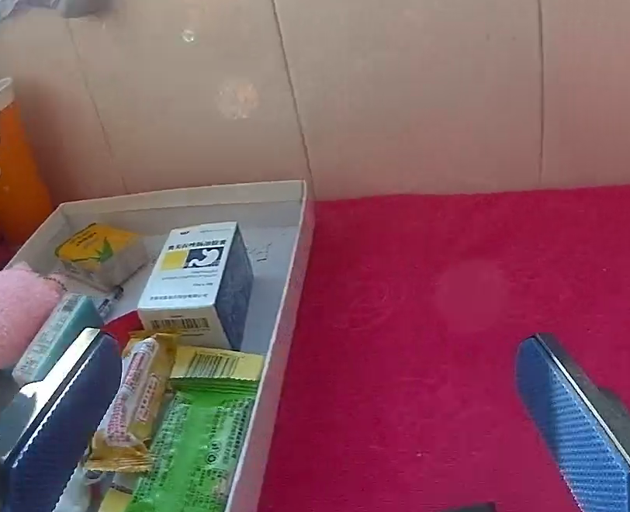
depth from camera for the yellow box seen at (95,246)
36.2 cm.
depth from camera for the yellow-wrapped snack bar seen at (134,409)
21.3 cm.
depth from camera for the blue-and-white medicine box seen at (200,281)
27.5 cm.
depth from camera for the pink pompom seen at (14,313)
26.0 cm.
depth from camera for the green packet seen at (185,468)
19.9 cm.
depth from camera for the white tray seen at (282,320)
26.7 cm.
